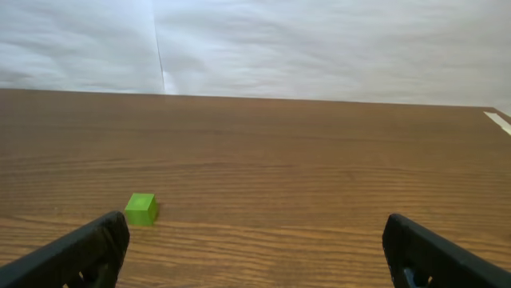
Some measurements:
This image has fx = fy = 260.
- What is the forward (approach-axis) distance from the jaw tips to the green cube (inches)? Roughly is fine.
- 6 inches
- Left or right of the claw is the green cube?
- left
